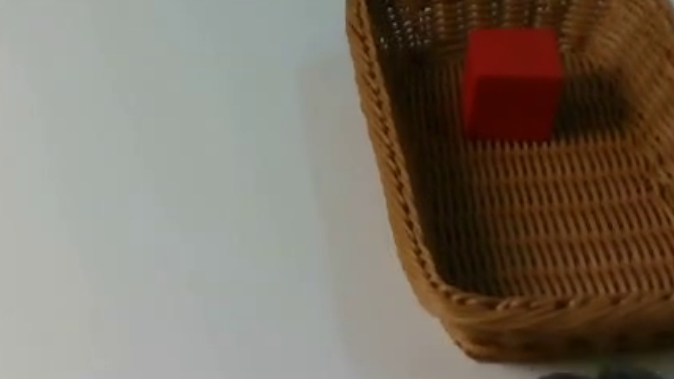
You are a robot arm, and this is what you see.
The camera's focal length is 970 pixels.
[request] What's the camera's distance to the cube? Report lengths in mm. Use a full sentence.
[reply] From the viewpoint of this photo, the cube is 581 mm away.
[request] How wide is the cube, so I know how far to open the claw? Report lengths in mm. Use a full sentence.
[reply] The physical width of the cube comes out to 58 mm.
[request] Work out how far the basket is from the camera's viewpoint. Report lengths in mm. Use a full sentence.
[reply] The photo places the basket at a depth of 518 mm.
